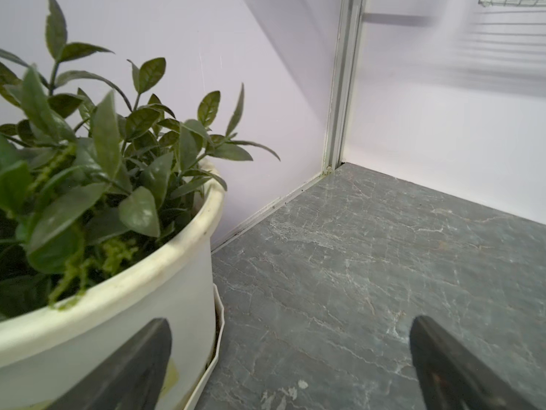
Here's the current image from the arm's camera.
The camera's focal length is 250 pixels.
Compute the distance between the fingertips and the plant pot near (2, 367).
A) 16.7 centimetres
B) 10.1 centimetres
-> B) 10.1 centimetres
